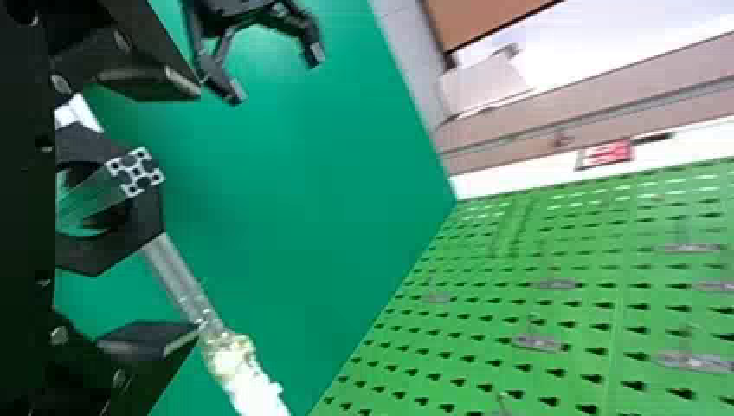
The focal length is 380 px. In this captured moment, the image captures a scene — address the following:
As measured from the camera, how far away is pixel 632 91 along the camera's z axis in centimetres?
154.6

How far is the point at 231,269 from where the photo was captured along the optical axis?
665 mm

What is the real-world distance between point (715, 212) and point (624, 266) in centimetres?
20.6

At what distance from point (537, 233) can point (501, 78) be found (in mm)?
1644

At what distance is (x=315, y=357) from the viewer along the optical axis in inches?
30.15

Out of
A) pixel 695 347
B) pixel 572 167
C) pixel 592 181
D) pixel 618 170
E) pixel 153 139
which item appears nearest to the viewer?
pixel 695 347

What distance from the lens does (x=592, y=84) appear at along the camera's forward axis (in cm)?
172.8

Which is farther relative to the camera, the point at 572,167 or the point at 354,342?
the point at 572,167

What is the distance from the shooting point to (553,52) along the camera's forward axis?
2.15 metres

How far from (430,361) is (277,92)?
62.3 centimetres

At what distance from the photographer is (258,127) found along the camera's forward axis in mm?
746

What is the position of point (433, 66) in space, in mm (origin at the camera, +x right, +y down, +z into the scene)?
(434, -969, 2497)

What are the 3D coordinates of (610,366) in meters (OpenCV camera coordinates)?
(0.351, 0.226, 0.538)

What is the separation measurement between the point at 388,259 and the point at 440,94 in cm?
182.9

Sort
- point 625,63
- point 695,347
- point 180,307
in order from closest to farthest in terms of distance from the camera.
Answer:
point 180,307, point 695,347, point 625,63

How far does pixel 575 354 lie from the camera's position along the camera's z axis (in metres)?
0.58

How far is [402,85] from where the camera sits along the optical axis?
1108mm

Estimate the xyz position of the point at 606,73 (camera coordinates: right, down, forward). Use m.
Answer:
(1.113, -0.645, 1.731)

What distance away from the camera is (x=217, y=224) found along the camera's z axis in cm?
65.8

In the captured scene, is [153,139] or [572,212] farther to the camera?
[572,212]

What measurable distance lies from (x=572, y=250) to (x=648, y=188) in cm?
25.8

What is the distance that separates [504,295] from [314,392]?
0.43 meters

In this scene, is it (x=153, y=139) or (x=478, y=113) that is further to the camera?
(x=478, y=113)
